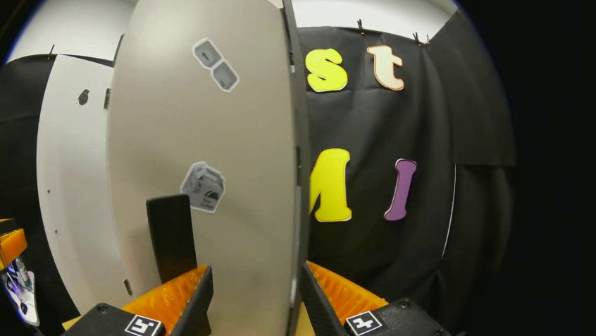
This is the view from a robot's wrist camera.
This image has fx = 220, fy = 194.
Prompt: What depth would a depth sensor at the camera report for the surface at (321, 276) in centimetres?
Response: Approx. 12.5 cm.

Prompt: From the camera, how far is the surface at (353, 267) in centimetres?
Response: Approx. 93.1 cm.

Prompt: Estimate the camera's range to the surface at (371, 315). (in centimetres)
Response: Approx. 7.0 cm.

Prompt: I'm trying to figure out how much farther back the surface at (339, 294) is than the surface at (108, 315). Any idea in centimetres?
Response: Approx. 6.2 cm.

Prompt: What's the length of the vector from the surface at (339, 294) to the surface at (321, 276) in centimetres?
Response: Approx. 2.6 cm.

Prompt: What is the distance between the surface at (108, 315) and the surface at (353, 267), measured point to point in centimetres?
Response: Approx. 108.1 cm.

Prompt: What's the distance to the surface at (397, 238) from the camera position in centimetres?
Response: Approx. 92.4 cm.

